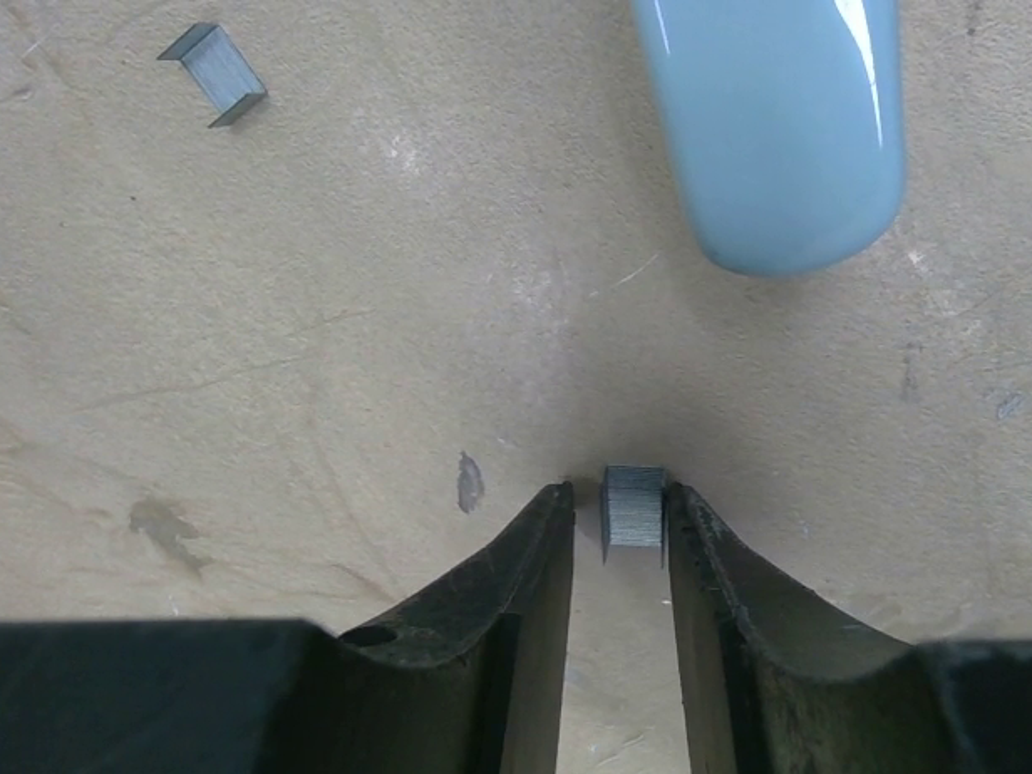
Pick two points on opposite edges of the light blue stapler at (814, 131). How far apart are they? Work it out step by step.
Real span ≈ 2.6 cm
Edge pixels: (667, 140), (901, 126)
Apparent span = sqrt((901 - 667)^2 + (140 - 126)^2) = 234 px
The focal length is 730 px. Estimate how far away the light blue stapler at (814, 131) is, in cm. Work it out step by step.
Distance from the camera = focal length * real span / apparent span = 730 * 2.6 / 234 = 8.1 cm
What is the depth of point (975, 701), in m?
0.032
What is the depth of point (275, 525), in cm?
16.6
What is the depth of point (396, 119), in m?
0.124
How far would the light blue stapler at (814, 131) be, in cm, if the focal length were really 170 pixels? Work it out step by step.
Distance from the camera = focal length * real span / apparent span = 170 * 2.6 / 234 = 1.9 cm
